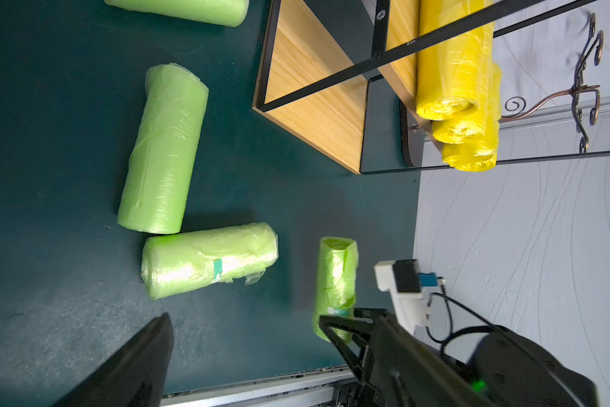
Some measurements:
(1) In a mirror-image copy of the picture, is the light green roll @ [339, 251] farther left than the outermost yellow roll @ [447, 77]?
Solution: no
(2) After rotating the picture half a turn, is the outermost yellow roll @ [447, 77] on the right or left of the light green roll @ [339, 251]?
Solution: left
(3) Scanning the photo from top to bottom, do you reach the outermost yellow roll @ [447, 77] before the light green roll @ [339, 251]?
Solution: yes
